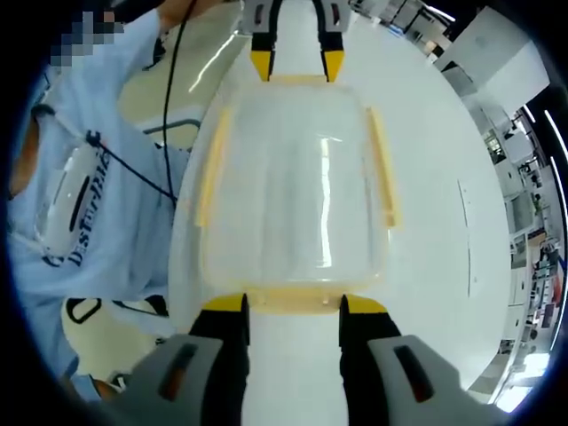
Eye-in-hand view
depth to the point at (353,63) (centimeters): 37.4
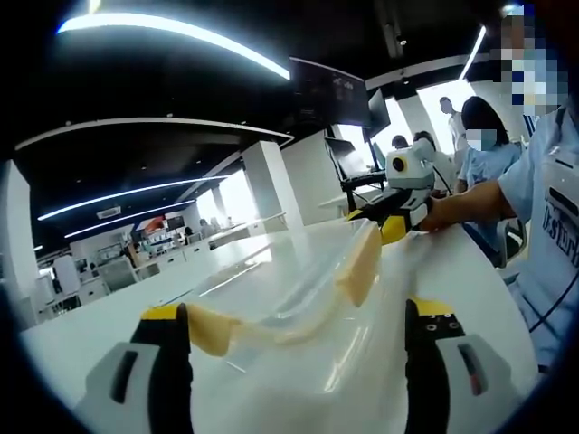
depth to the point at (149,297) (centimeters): 40.9
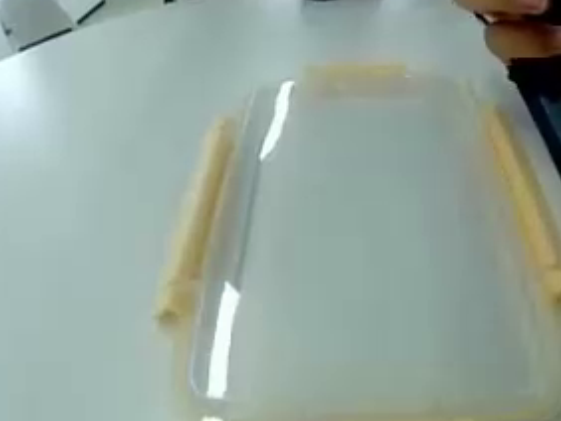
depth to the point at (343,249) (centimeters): 17.1
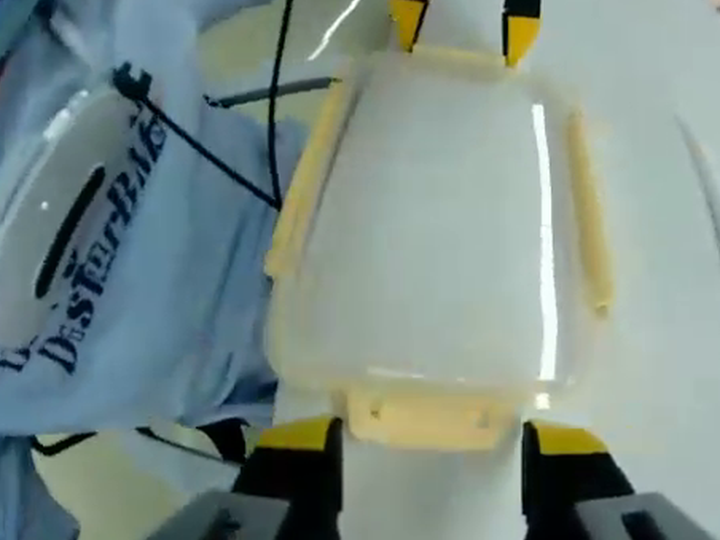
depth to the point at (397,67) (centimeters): 19.5
